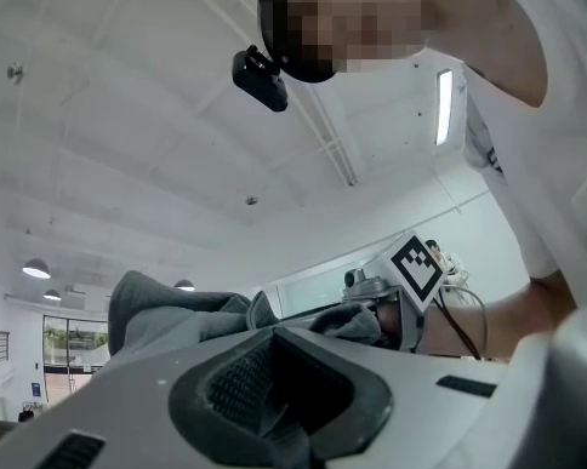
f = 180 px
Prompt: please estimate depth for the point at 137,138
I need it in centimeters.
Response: 175.1 cm

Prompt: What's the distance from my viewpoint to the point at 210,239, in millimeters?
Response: 4468 mm

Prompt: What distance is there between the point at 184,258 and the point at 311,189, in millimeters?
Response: 3949 mm

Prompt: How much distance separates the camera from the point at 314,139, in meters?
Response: 2.636 m

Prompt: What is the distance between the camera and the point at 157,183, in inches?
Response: 98.5 in

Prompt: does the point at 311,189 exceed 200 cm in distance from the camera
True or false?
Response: true

